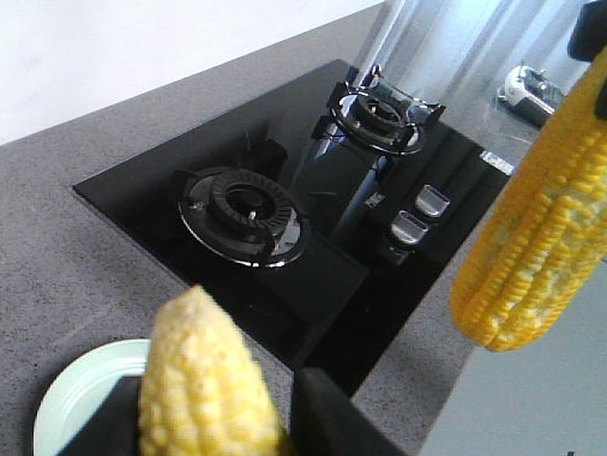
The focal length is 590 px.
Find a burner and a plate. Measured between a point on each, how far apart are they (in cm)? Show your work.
Burner: pixel (239, 213), depth ≈ 73.1 cm
Plate: pixel (77, 393), depth ≈ 52.2 cm
Difference in the image plane ≈ 23.0 cm
Depth difference = 73.1 - 52.2 = 20.9 cm
Total distance = √(difference in the image plane² + depth difference²) = √(23.0² + 20.9²) = 31.1 cm
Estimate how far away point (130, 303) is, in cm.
62.4
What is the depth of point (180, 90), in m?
0.944
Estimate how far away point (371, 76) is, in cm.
109.0
